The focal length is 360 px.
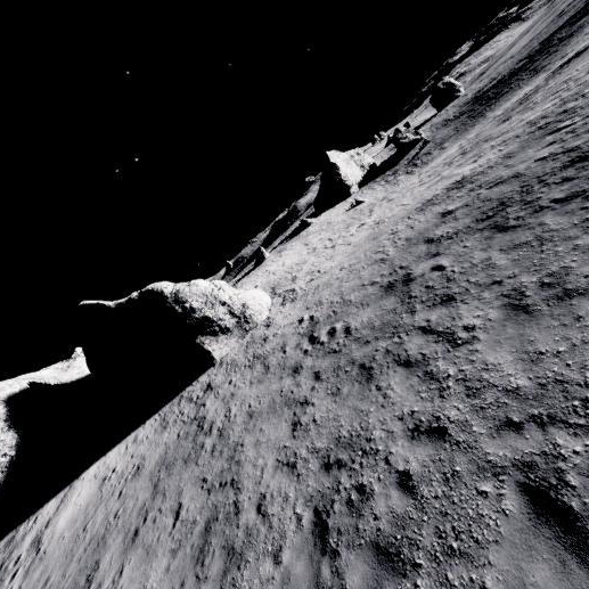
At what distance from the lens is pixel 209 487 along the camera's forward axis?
11.2m

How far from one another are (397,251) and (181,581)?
525 inches

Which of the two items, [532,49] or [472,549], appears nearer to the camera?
[472,549]

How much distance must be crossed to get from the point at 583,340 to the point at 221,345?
18.3m

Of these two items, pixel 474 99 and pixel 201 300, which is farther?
pixel 474 99

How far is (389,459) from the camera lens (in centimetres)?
688

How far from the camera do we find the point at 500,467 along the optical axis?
202 inches

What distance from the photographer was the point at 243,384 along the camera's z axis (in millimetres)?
15976

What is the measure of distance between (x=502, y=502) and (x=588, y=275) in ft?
14.9

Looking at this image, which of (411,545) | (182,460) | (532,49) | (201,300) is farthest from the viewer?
(532,49)

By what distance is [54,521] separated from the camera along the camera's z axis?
17500mm

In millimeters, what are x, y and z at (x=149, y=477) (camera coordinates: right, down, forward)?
(-5652, 7217, 14833)

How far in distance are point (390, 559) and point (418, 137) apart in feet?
196

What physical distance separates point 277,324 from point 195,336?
4911 mm

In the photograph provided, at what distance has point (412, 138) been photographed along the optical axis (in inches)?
2167

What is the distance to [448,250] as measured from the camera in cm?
1196

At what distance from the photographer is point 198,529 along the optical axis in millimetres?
9885

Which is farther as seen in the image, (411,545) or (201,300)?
(201,300)

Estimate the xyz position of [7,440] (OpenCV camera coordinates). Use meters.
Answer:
(-15.15, 7.71, 20.36)

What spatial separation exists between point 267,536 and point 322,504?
1543 millimetres

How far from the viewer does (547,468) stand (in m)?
4.66

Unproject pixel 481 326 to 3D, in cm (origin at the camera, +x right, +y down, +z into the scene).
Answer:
(410, 69, 775)

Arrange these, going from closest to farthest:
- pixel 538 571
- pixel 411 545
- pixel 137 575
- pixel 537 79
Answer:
1. pixel 538 571
2. pixel 411 545
3. pixel 137 575
4. pixel 537 79
